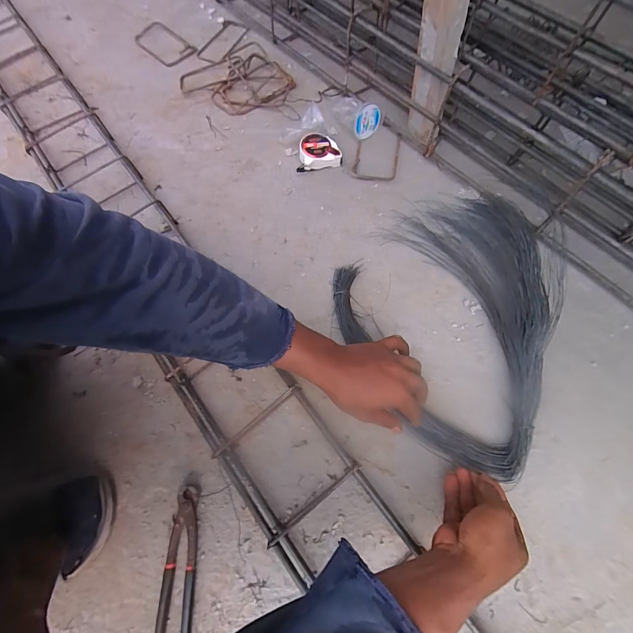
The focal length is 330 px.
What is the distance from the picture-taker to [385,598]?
279mm

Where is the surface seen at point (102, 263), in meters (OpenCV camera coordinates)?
(-0.163, -0.040, 0.254)

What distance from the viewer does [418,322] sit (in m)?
0.552

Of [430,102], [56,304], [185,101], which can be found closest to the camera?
[56,304]

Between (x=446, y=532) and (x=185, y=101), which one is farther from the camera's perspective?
(x=185, y=101)

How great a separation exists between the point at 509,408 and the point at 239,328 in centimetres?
41.6

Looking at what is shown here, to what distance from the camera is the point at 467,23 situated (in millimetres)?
496

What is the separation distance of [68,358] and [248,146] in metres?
0.516

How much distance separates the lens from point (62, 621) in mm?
434

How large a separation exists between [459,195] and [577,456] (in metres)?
0.468

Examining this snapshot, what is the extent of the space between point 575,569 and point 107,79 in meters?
1.265

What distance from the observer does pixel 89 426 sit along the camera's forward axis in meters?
0.515

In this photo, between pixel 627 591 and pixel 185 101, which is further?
pixel 185 101

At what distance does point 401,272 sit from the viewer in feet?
1.900

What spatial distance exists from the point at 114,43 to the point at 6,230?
35.73 inches

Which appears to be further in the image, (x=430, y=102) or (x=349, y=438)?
(x=430, y=102)

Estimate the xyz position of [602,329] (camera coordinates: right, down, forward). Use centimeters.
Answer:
(45.7, 2.1, 53.4)

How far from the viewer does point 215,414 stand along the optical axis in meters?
0.513

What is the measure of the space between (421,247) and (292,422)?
370 millimetres

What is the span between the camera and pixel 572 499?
46.1cm

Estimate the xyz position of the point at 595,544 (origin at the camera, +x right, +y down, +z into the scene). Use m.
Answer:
(0.370, 0.302, 0.443)

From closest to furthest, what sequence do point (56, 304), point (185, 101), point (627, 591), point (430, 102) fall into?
point (56, 304) → point (627, 591) → point (430, 102) → point (185, 101)

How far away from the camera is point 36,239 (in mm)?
224
